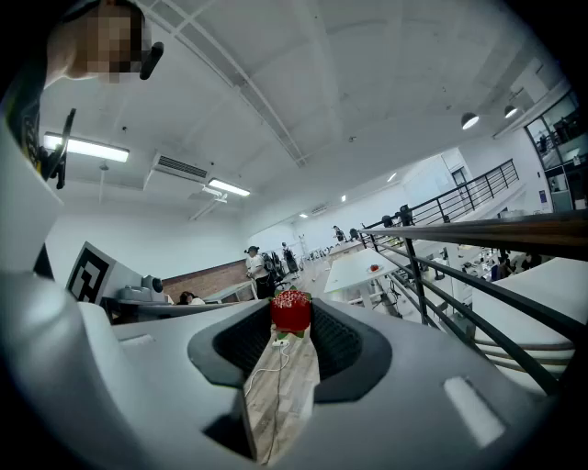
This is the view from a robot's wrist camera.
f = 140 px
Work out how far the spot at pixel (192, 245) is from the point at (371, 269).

3.72 meters

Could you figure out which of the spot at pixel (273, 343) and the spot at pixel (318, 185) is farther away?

The spot at pixel (318, 185)

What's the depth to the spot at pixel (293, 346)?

1.46 meters

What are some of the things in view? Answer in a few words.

Red object, railing, white table, people, ceiling lights

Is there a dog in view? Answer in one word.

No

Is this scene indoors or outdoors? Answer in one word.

Indoors

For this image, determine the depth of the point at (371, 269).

1.01 meters

